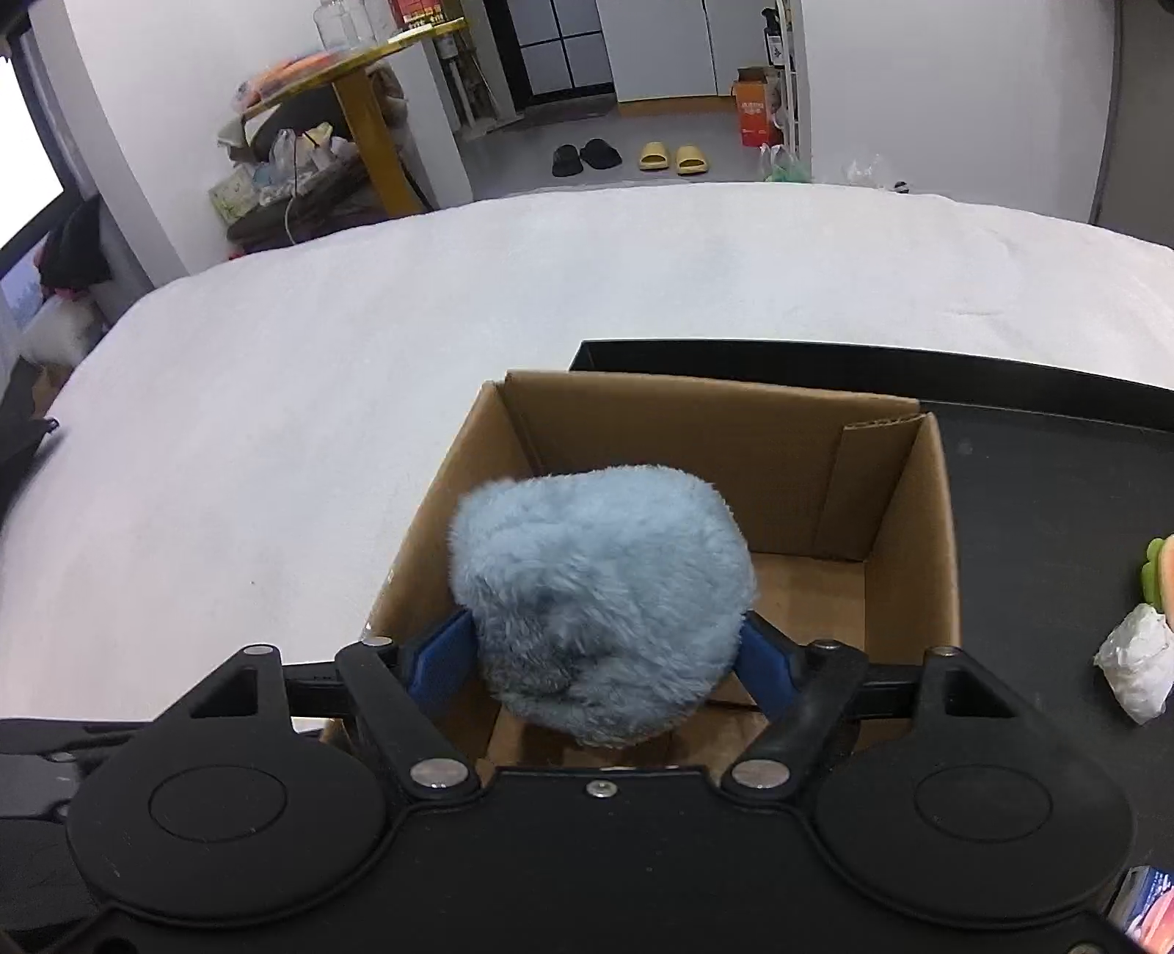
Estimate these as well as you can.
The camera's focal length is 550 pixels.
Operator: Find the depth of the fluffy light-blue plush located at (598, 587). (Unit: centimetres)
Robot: 11.4 cm.
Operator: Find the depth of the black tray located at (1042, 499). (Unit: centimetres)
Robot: 21.5 cm.
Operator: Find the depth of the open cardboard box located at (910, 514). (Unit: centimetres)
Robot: 15.7 cm.
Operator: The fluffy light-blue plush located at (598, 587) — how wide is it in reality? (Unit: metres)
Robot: 0.066 m.
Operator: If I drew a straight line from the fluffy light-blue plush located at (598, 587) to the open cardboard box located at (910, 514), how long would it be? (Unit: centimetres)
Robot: 10.9 cm.
